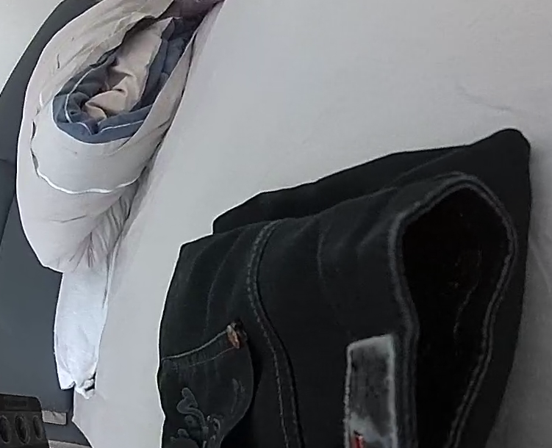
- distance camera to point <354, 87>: 22.6 centimetres
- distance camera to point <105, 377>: 80.6 centimetres
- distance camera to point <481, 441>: 8.5 centimetres
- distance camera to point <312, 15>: 33.6 centimetres
